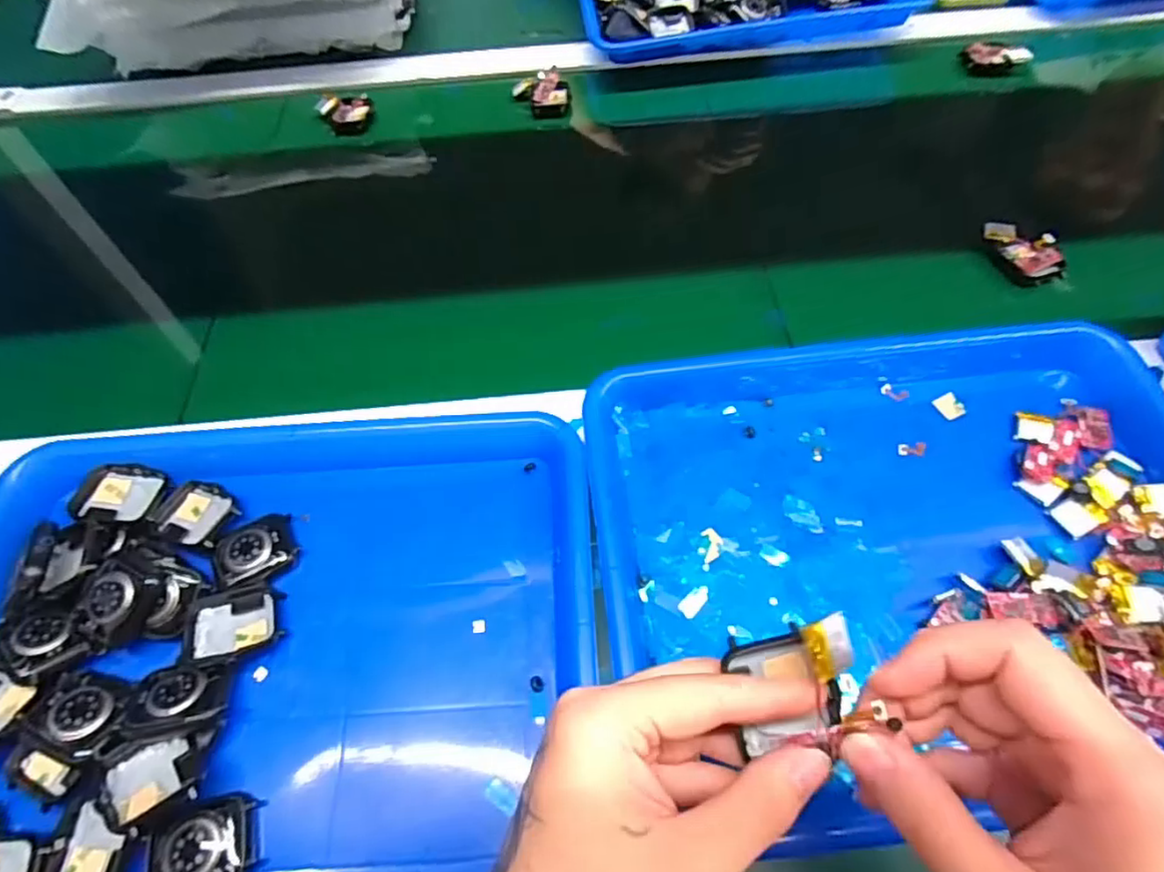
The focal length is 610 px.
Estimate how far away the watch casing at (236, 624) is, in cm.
31.4
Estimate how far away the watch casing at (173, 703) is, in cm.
29.0
